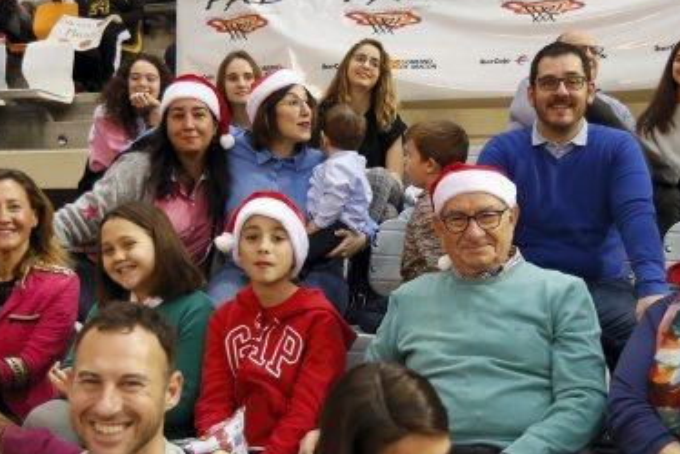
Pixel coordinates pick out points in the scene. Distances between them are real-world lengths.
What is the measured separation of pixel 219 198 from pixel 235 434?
1.54 m

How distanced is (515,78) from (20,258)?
10.5 ft

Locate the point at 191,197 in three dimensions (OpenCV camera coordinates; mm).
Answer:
(-539, -108, 3803)

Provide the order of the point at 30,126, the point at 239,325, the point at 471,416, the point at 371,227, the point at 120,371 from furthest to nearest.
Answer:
1. the point at 30,126
2. the point at 371,227
3. the point at 239,325
4. the point at 471,416
5. the point at 120,371

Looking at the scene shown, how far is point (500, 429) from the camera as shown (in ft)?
7.48

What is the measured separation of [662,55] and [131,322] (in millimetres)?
4164

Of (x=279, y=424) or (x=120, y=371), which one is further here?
(x=279, y=424)

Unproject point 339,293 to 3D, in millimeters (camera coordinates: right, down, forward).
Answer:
(-2, 230, 3550)

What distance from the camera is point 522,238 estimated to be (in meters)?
3.16

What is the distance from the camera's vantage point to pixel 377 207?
13.3 ft

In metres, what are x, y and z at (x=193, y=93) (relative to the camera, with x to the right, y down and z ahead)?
(-0.53, -0.49, 3.82)

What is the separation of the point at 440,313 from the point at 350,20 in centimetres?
386

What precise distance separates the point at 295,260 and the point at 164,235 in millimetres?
397

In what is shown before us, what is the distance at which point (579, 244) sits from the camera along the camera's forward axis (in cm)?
310

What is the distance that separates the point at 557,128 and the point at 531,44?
101 inches

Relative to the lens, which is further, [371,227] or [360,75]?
[360,75]

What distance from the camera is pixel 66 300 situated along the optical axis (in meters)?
3.15

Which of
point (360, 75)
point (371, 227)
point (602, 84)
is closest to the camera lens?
point (371, 227)

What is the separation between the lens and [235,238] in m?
2.91

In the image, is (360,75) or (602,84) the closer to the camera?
(360,75)

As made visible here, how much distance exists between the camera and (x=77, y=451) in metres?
2.11

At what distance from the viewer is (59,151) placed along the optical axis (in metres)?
6.57

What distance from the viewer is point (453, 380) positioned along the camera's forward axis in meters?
2.36
